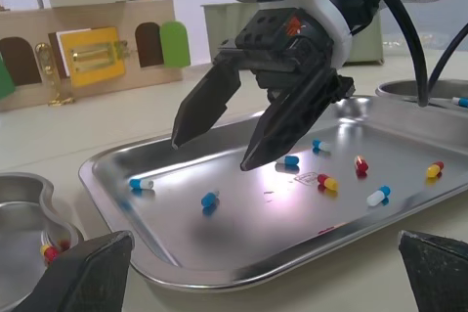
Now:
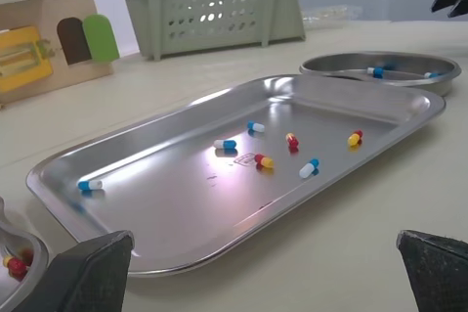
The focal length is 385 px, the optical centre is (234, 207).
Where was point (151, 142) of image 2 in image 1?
[210, 148]
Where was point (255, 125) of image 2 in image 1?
[321, 144]
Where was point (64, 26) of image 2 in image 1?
[143, 30]
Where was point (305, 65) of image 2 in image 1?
[382, 87]
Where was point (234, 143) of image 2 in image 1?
[296, 159]
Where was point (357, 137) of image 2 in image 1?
[437, 169]
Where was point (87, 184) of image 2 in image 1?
[138, 182]
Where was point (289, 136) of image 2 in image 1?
[358, 159]
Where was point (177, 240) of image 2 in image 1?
[222, 254]
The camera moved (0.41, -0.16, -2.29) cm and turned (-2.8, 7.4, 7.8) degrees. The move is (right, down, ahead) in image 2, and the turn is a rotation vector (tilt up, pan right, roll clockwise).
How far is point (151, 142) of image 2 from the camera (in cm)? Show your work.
In image 1: (210, 148)
Lens distortion: small
Corrected for the turn = (210, 148) rotated by (2.8, -7.4, -7.8) degrees = (150, 135)
Parallax in y = 135 − 142 = -7 px, too small to triangulate
Depth by eye ≈ 35.4 cm
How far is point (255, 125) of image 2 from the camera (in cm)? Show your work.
In image 1: (321, 144)
Lens distortion: small
Corrected for the turn = (321, 144) rotated by (2.8, -7.4, -7.8) degrees = (260, 118)
Parallax in y = 118 − 125 = -7 px, too small to triangulate
Depth by eye ≈ 36.0 cm
